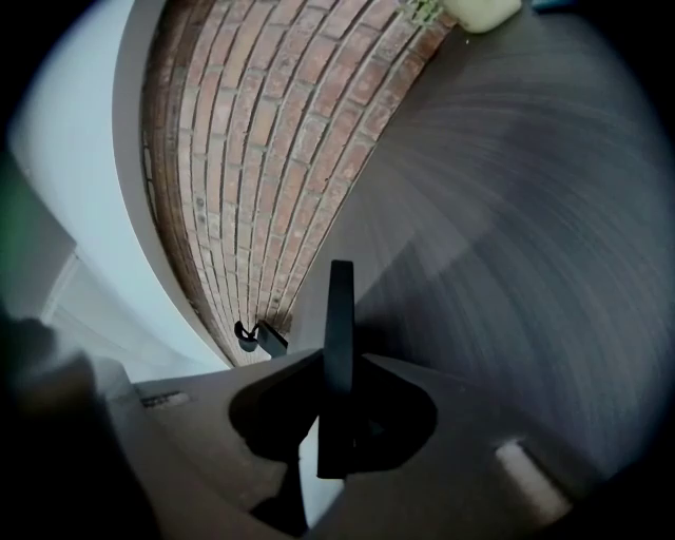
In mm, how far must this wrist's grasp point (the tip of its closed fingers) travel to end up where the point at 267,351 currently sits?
1221

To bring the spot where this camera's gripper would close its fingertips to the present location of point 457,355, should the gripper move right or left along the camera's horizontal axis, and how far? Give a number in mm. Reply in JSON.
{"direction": "right", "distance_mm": 72}

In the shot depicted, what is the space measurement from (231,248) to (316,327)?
48.4 centimetres

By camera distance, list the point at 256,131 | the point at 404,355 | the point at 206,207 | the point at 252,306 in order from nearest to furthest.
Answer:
the point at 404,355 < the point at 256,131 < the point at 206,207 < the point at 252,306

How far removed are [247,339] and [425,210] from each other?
1.010m

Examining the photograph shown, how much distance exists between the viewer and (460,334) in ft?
0.238

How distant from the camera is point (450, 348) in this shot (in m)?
0.075

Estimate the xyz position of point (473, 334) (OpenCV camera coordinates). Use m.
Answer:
(0.071, 0.034, 0.066)

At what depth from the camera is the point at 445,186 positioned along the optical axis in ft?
0.366

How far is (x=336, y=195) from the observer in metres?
0.418

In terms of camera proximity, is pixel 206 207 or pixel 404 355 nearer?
pixel 404 355

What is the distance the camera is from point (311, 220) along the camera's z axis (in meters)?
0.479

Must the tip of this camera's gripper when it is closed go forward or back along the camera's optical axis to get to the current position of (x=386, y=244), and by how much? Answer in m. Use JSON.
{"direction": "forward", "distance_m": 0.071}

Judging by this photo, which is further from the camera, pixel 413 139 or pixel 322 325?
pixel 322 325

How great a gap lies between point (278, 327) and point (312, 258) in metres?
0.751

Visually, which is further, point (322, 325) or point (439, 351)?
point (322, 325)

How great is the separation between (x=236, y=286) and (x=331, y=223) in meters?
0.608

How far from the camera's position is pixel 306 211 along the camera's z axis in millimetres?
455

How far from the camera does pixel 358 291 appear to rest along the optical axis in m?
0.208

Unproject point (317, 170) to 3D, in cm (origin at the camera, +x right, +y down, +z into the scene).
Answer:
(-5.2, -25.6, 36.8)

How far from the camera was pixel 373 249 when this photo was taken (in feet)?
0.661

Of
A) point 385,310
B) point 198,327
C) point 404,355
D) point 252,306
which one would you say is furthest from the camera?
point 198,327

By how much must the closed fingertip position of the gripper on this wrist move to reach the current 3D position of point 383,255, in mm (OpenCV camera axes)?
(58, -69, 69)

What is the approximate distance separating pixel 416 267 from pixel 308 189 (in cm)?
38.6

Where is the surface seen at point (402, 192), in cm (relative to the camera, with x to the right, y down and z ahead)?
(7.8, -9.4, 17.4)

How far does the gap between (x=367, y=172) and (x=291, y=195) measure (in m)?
0.221

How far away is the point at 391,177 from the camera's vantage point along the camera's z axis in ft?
0.685
